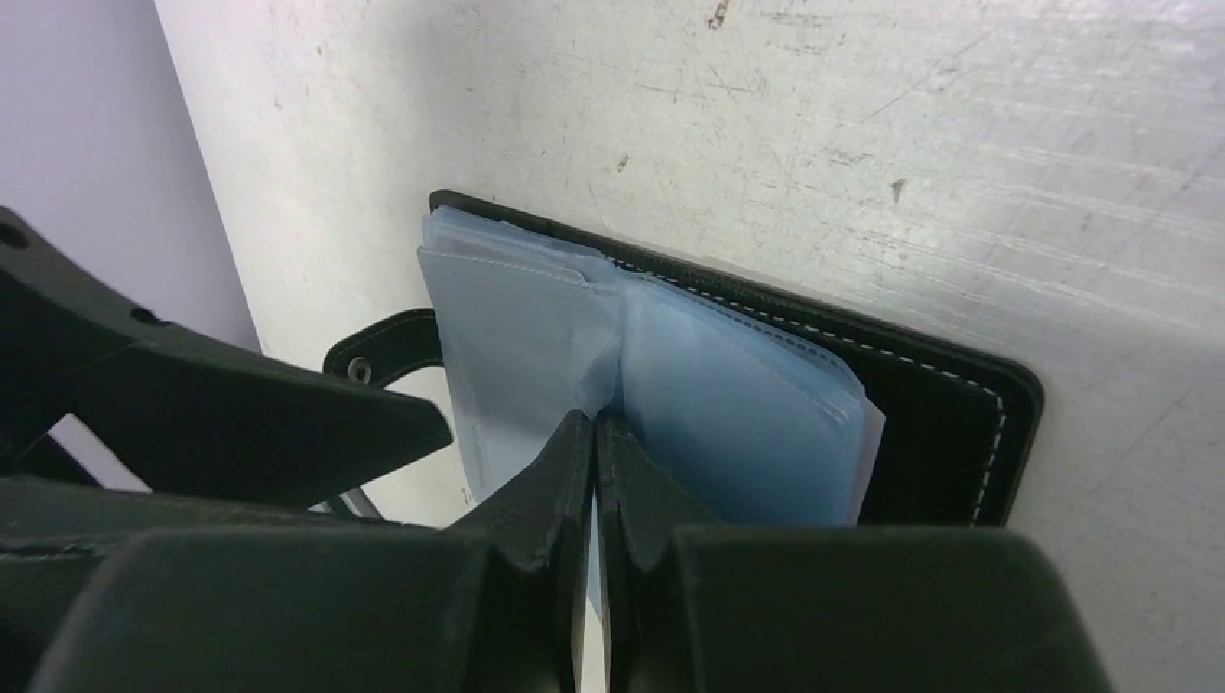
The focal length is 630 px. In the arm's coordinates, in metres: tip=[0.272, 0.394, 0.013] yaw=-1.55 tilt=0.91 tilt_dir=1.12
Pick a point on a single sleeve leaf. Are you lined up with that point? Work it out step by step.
Single sleeve leaf: at (595, 378)
Going straight down, the gripper lands at: (613, 412)
Gap right in the picture ≈ 0.003 m
Gap up in the picture ≈ 0.015 m
Picture right, in the arm's axes = (cos(yaw), sin(yaw)) = (cos(-1.55), sin(-1.55)) = (0.021, -1.000)
Picture up, in the arm's axes = (-sin(yaw), cos(yaw)) = (1.000, 0.021)
Move = gap right × picture right + gap up × picture up = 0.003 × (0.021, -1.000) + 0.015 × (1.000, 0.021) = (0.015, -0.003) m
Target = tip + move = (0.272, 0.394) + (0.015, -0.003) = (0.287, 0.391) m
Distance to move = √(0.015² + (-0.003)²) = 0.015 m
Lined up (within 0.02 m)? 0.015 < 0.02, so yes
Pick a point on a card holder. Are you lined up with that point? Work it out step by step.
Card holder: at (941, 387)
Going straight down, the gripper lands at: (613, 412)
Gap right in the picture ≈ 0.069 m
Gap up in the picture ≈ 0.042 m
Picture right, in the arm's axes = (cos(yaw), sin(yaw)) = (cos(-1.55), sin(-1.55)) = (0.021, -1.000)
Picture up, in the arm's axes = (-sin(yaw), cos(yaw)) = (1.000, 0.021)
Move = gap right × picture right + gap up × picture up = 0.069 × (0.021, -1.000) + 0.042 × (1.000, 0.021) = (0.043, -0.068) m
Target = tip + move = (0.272, 0.394) + (0.043, -0.068) = (0.315, 0.326) m
Distance to move = √(0.043² + (-0.068)²) = 0.080 m
Lined up (within 0.02 m)? 0.080 ≥ 0.02, so no
